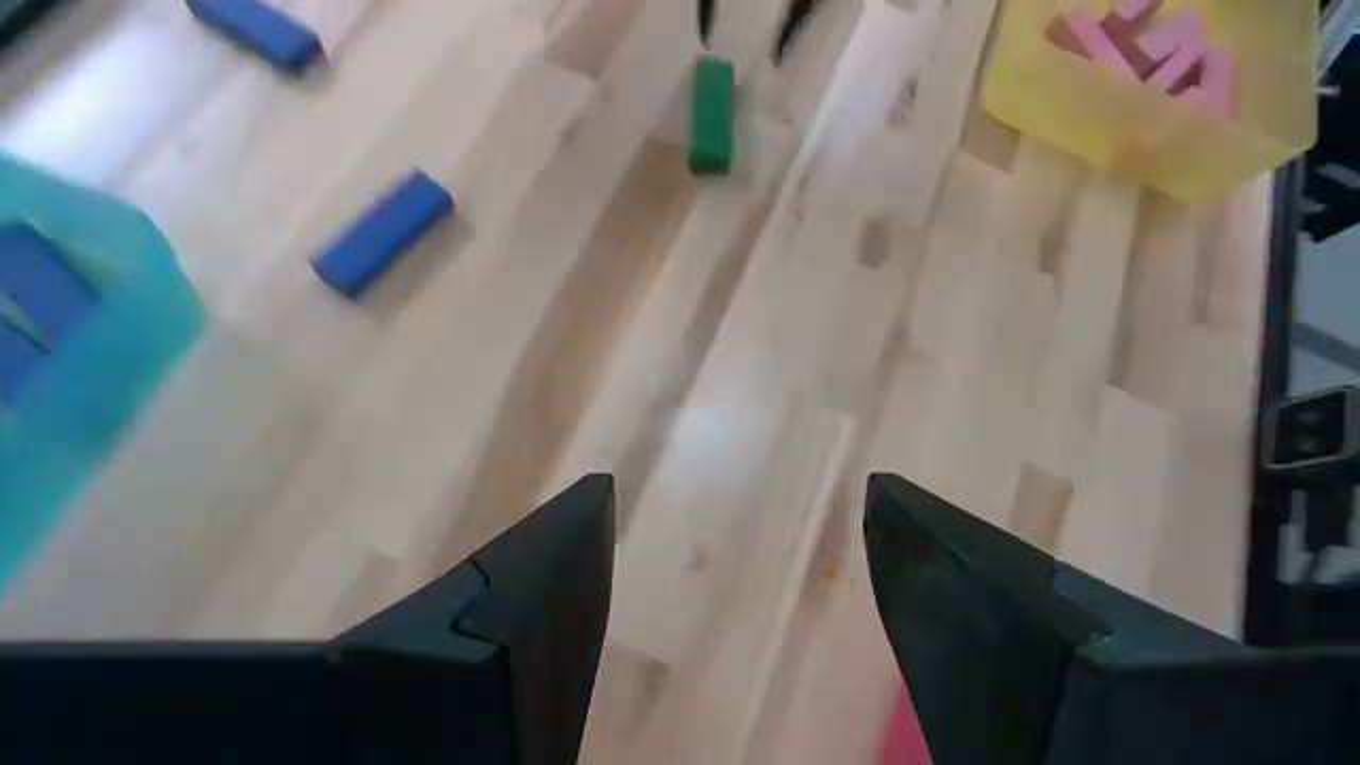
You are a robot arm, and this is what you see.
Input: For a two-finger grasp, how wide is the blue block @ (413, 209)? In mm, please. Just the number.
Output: 28
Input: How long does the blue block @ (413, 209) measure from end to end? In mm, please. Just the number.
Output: 75
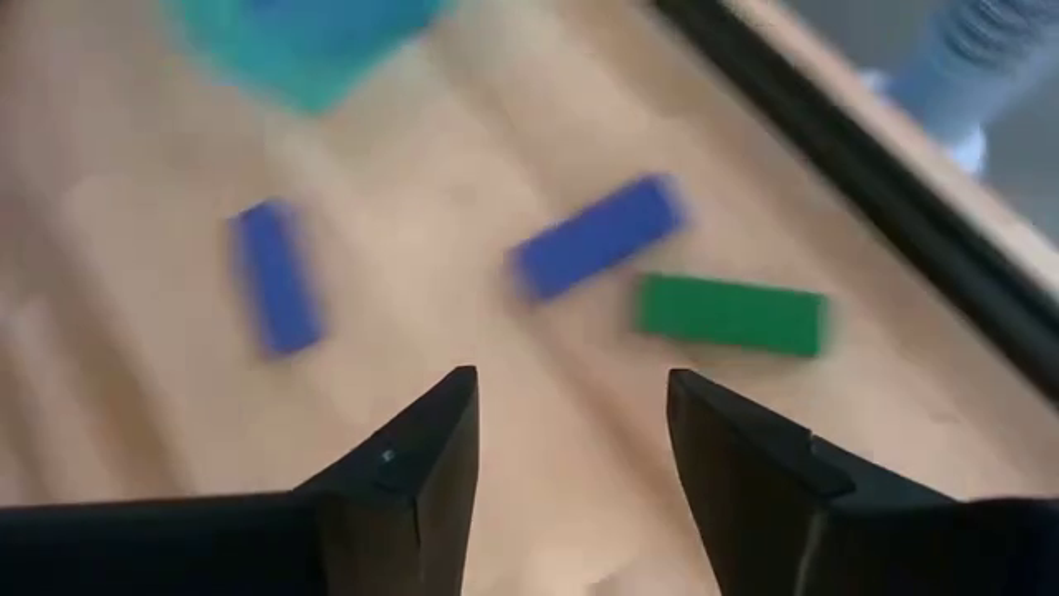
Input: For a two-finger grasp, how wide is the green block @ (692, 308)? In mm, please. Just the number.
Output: 24
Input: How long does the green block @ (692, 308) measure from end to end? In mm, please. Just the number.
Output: 71
